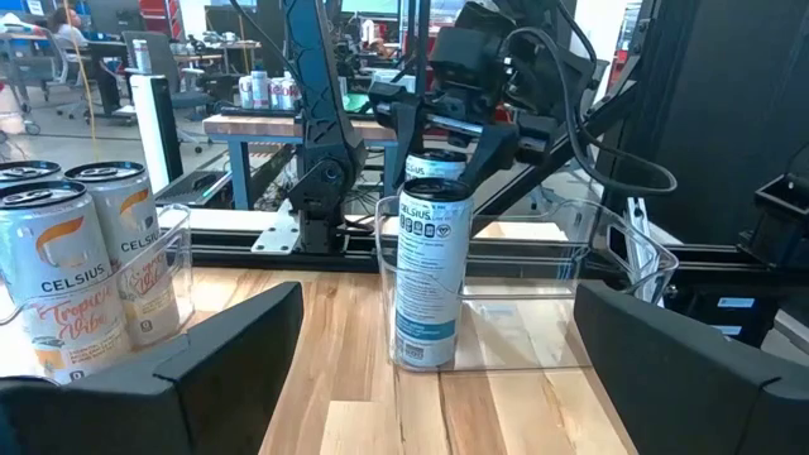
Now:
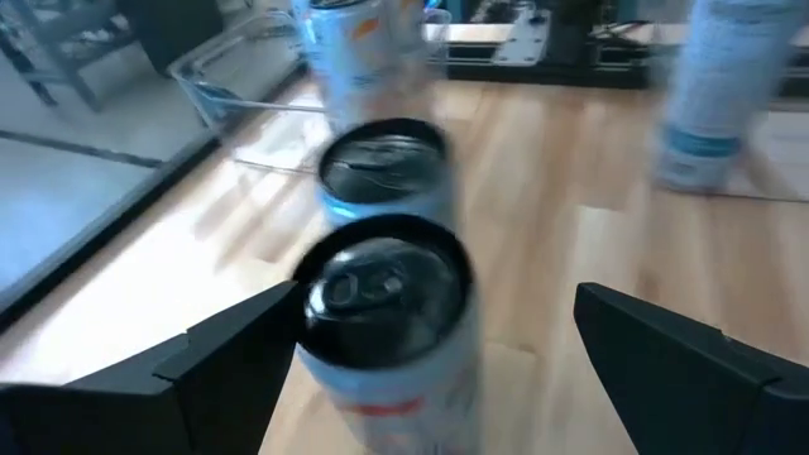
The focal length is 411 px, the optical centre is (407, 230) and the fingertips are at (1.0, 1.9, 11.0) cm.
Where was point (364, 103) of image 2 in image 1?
[63, 309]
